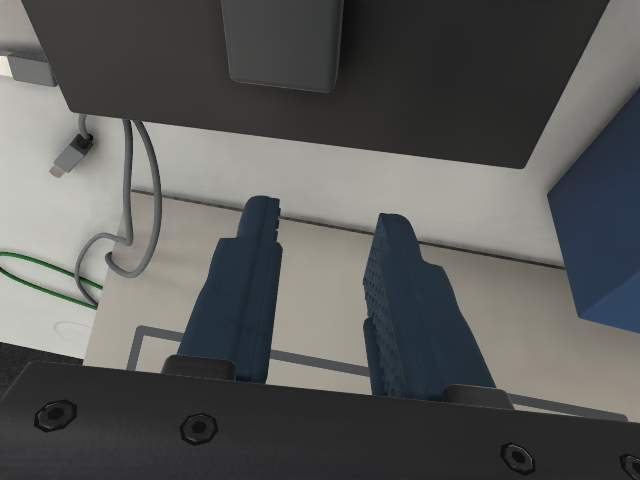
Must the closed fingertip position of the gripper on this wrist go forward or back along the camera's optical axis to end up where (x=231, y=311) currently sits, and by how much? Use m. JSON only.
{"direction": "back", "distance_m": 0.061}

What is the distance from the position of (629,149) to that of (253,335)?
225 millimetres

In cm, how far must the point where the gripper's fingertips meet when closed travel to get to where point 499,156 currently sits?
7.9

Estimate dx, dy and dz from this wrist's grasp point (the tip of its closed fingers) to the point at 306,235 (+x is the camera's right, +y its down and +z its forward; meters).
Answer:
(-0.011, -0.004, 0.186)

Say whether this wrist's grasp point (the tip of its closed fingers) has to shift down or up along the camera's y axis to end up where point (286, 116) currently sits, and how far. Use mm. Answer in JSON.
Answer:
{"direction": "up", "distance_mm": 49}

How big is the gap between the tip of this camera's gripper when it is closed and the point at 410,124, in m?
0.057

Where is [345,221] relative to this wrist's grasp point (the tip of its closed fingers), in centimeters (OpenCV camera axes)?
(1.8, -1.4, 18.7)

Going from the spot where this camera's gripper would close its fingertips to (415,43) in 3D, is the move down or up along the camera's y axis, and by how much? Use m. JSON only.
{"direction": "up", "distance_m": 0.064}

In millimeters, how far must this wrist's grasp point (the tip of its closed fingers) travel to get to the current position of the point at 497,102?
78

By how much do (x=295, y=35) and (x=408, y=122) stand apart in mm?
56

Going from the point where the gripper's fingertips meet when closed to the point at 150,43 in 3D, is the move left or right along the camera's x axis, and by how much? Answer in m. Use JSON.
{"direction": "left", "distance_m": 0.062}

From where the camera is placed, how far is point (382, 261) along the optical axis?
124 millimetres

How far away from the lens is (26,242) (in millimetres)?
428

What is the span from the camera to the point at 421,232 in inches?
13.29

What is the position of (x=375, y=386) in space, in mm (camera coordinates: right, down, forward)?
(14, 37, 114)

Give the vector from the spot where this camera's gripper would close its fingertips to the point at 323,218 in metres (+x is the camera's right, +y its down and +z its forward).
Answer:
(0.001, -0.017, 0.188)

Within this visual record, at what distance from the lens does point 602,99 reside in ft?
0.786

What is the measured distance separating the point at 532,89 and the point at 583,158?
0.134 metres

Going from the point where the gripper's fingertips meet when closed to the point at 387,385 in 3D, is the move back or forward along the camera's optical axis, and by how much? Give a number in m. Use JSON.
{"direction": "back", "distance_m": 0.044}

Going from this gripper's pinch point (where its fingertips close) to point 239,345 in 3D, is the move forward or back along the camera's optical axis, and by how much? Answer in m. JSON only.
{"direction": "back", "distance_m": 0.068}
